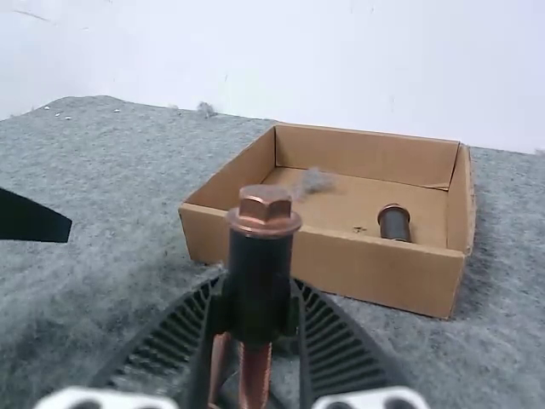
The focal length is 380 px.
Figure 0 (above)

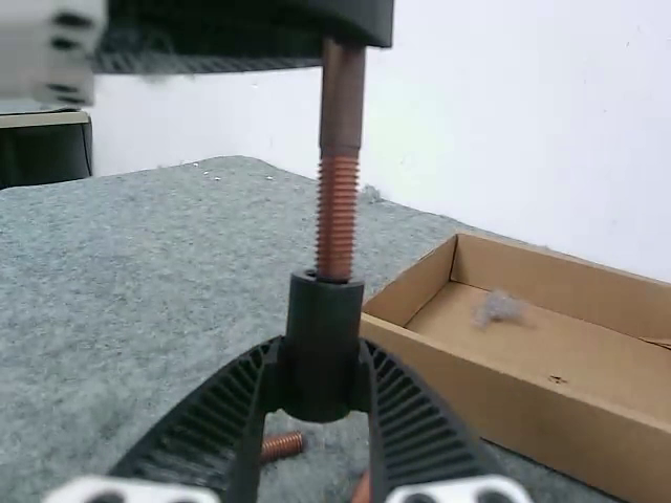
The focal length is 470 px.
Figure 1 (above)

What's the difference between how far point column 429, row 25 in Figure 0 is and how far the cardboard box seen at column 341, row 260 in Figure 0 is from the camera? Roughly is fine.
The distance from the camera to point column 429, row 25 in Figure 0 exceeds that to the cardboard box seen at column 341, row 260 in Figure 0 by 158 millimeters.
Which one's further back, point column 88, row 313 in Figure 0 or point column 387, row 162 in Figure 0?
When point column 88, row 313 in Figure 0 and point column 387, row 162 in Figure 0 are compared by camera distance, the farther is point column 387, row 162 in Figure 0.
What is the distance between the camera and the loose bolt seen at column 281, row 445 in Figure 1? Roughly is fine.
The depth at the loose bolt seen at column 281, row 445 in Figure 1 is 204 millimeters.
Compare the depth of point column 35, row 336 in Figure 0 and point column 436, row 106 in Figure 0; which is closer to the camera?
Looking at point column 35, row 336 in Figure 0 and point column 436, row 106 in Figure 0, the camera sits closer to point column 35, row 336 in Figure 0.
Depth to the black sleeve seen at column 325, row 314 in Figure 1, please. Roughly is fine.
The black sleeve seen at column 325, row 314 in Figure 1 has a depth from the camera of 108 millimeters.
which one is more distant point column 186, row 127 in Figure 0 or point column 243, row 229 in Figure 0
Between point column 186, row 127 in Figure 0 and point column 243, row 229 in Figure 0, the greater distance from the camera belongs to point column 186, row 127 in Figure 0.
